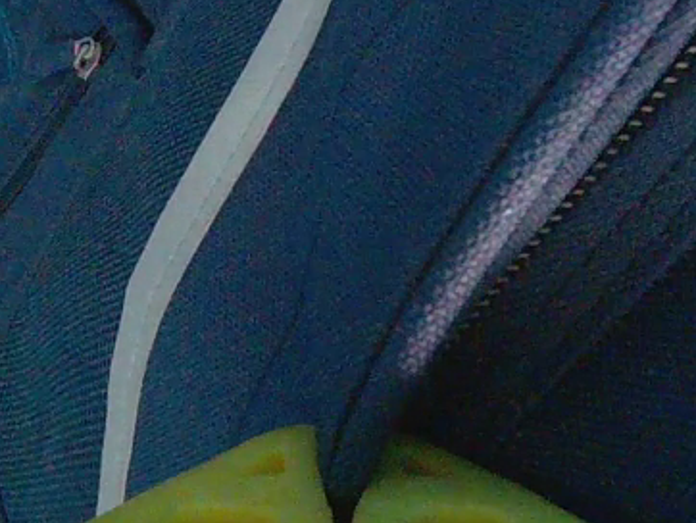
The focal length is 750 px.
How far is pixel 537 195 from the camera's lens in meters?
0.07

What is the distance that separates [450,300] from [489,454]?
0.83 inches

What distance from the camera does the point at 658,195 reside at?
75 mm

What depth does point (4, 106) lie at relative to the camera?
0.27 m

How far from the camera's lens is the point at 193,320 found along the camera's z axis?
4.45 inches

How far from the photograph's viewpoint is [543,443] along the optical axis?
0.276 ft

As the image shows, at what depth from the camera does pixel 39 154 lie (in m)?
0.26

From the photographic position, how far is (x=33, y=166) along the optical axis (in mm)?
259

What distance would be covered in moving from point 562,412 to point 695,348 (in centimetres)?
1.5

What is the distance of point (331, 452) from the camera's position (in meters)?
0.08

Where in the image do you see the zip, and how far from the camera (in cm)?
[677,66], 7.2 cm

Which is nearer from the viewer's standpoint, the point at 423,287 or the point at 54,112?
the point at 423,287

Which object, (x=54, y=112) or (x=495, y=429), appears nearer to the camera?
(x=495, y=429)

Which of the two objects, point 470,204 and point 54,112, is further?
point 54,112

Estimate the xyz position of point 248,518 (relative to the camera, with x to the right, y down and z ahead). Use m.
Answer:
(-0.009, 0.024, 0.072)

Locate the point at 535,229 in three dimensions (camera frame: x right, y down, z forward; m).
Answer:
(0.019, -0.003, 0.076)

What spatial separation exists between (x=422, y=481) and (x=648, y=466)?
0.02m

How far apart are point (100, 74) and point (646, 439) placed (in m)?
0.22
